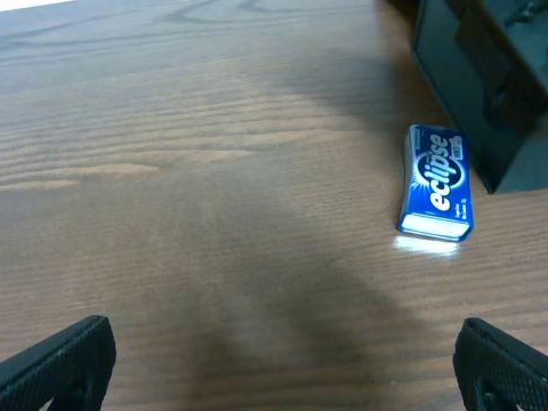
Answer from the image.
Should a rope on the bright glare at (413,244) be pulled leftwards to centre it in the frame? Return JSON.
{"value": "yes"}

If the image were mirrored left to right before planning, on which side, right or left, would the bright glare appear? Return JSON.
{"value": "left"}

